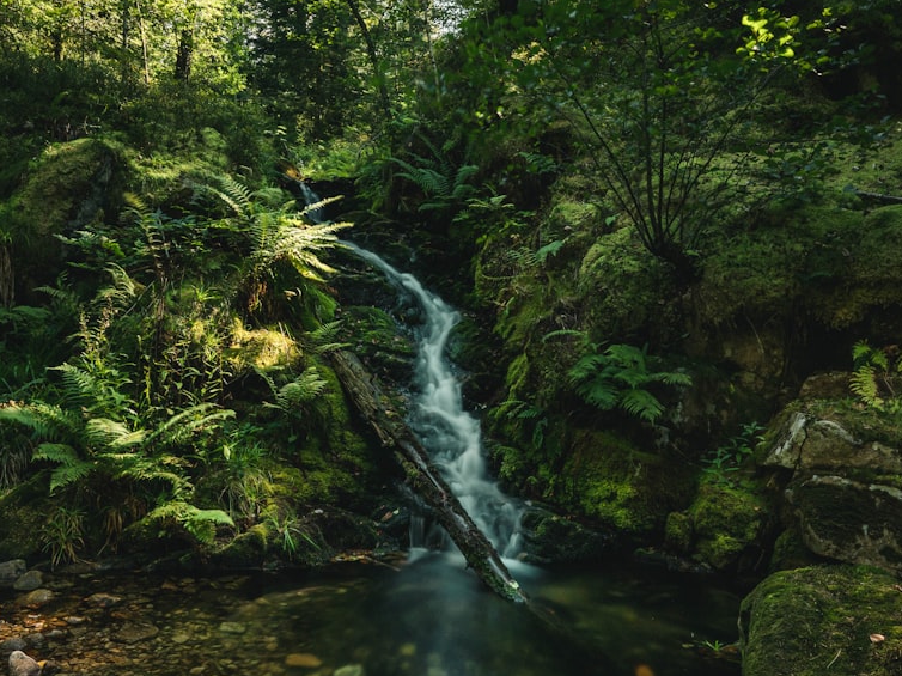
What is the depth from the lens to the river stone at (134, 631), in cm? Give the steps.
Edges: (116, 632), (157, 634)
Actual span across the view ~ 25.3 cm
Span in the image = sqrt((157 - 116)**2 + (634 - 632)**2) = 41 px
Focal length ~ 520 px
Depth = focal length * actual span / span in the image = 520 * 25.3 / 41 = 320.9 cm
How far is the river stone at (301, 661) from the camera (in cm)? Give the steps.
Edges: (285, 660), (321, 662)
Actual span across the view ~ 21.8 cm
Span in the image = sqrt((321 - 285)**2 + (662 - 660)**2) = 36 px
Depth = focal length * actual span / span in the image = 520 * 21.8 / 36 = 314.9 cm
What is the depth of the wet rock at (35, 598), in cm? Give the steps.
Edges: (18, 605), (53, 592)
Actual span across the view ~ 25.3 cm
Span in the image = sqrt((53 - 18)**2 + (605 - 592)**2) = 37 px
Depth = focal length * actual span / span in the image = 520 * 25.3 / 37 = 355.6 cm
